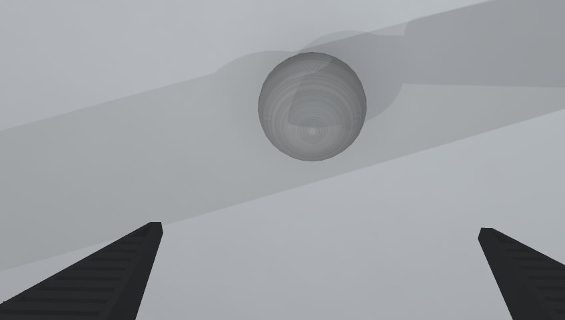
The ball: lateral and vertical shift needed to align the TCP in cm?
left 0.1, up 1.5

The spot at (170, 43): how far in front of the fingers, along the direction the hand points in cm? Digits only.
12.4

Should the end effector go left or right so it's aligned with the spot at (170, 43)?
left

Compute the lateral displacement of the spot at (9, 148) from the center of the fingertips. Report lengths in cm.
left 19.8

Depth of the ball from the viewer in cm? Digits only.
18.6

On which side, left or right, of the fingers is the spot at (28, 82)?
left

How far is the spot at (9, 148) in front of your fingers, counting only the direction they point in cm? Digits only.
12.5

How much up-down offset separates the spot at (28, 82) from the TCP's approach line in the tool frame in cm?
up 0.3

